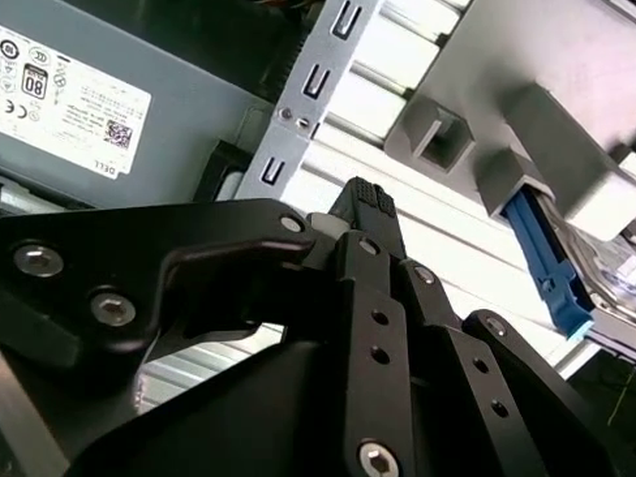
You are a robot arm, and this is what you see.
**Q: distance between the grey fixture @ (570, 80) and the disk @ (617, 287)?
Options: 9.4 centimeters | 14.2 centimeters**
14.2 centimeters

**Give me the range from the camera to the disk @ (617, 287).
Options: 5.8 centimeters | 26.8 centimeters | 12.4 centimeters**
26.8 centimeters

**Let me know the depth of point (94, 130).
Options: 41.6 centimeters | 20.7 centimeters**
20.7 centimeters

**distance from camera to the grey fixture @ (570, 80)?
Options: 18.0 centimeters | 32.8 centimeters**
32.8 centimeters

